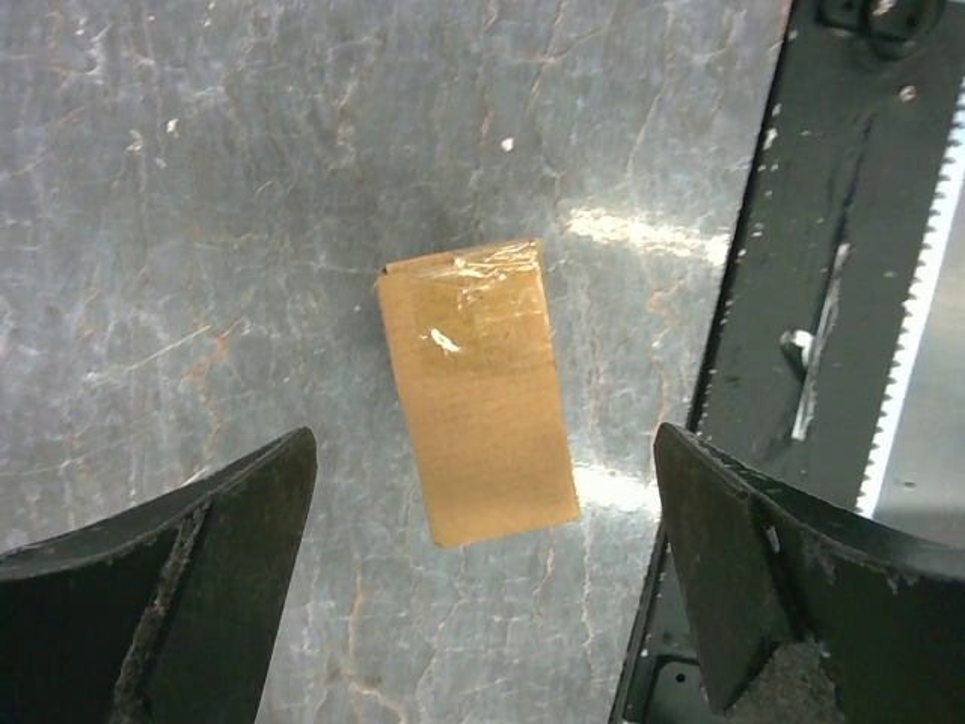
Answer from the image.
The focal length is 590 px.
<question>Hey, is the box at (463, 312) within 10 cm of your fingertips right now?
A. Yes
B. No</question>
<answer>A.</answer>
